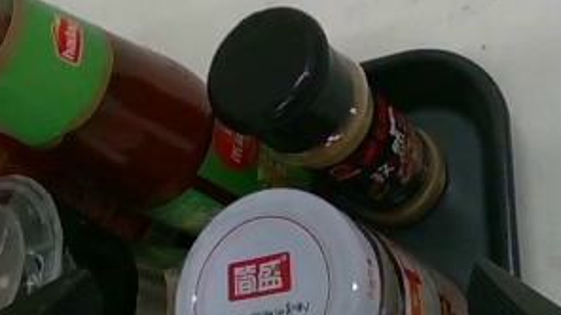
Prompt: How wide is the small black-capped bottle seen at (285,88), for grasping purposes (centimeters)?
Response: 3.4 centimeters.

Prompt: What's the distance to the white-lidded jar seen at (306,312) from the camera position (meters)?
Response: 0.196 meters.

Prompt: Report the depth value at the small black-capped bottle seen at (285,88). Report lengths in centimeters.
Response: 21.2 centimeters.

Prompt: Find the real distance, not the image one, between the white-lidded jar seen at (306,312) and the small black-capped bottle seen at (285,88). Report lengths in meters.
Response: 0.063 meters.

